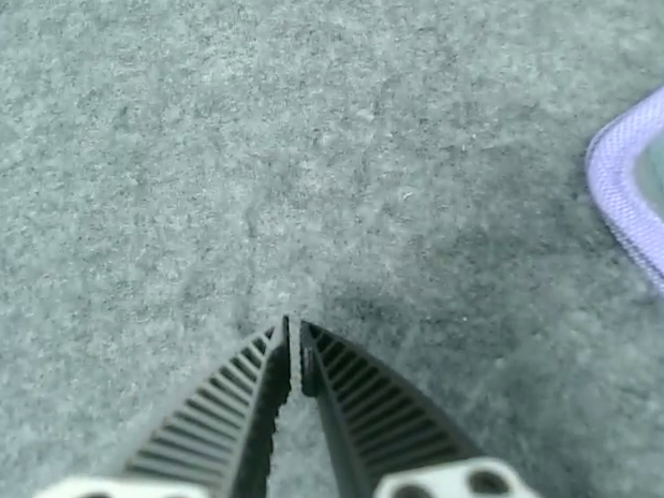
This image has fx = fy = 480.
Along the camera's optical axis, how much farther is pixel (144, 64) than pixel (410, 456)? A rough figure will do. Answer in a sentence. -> Pixel (144, 64) is more remote from the camera than pixel (410, 456) by 0.13 metres.
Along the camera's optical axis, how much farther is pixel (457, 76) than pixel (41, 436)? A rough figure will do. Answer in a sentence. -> Pixel (457, 76) is more remote from the camera than pixel (41, 436) by 0.03 metres.
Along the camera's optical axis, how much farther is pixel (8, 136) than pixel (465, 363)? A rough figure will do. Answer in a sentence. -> Pixel (8, 136) is more remote from the camera than pixel (465, 363) by 0.06 metres.
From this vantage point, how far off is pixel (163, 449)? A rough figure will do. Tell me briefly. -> The camera is separated from pixel (163, 449) by 0.08 metres.
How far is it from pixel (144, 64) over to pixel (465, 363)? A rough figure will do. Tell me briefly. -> Between pixel (144, 64) and pixel (465, 363), the distance is 0.18 metres.
